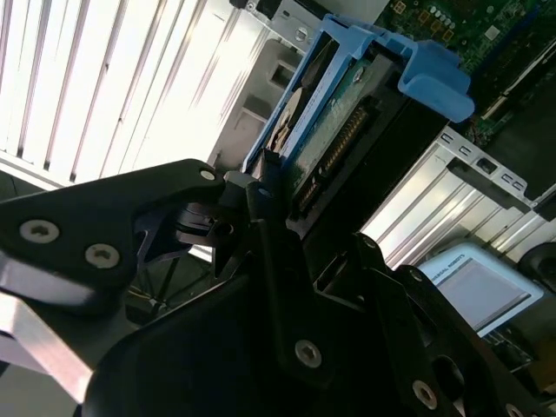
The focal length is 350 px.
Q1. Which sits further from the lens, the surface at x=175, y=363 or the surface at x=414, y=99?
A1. the surface at x=414, y=99

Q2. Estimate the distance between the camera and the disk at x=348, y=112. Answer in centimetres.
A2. 11.6 cm

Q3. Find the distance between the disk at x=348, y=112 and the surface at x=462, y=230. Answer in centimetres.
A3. 53.2 cm

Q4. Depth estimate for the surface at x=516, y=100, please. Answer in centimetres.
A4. 42.7 cm

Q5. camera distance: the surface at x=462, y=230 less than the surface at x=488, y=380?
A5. no

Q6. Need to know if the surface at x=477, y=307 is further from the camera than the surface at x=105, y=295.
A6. yes

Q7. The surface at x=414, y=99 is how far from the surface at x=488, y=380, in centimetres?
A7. 7.7 cm

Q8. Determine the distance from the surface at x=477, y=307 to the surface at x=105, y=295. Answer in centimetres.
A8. 69.8 cm

